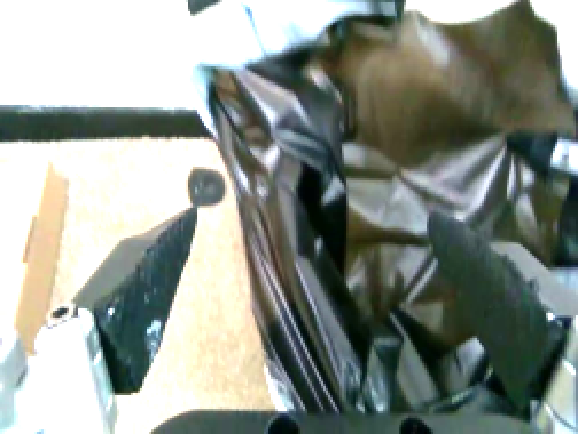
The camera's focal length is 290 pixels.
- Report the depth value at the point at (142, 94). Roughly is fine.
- approximately 18 inches
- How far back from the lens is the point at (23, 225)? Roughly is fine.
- approximately 14 inches
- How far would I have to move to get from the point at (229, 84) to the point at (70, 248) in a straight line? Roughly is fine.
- approximately 14 inches
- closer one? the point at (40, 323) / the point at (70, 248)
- the point at (40, 323)
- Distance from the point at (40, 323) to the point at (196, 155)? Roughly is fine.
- approximately 11 inches
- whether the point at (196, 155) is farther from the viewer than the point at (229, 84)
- yes
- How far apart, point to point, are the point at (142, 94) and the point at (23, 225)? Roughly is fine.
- approximately 8 inches
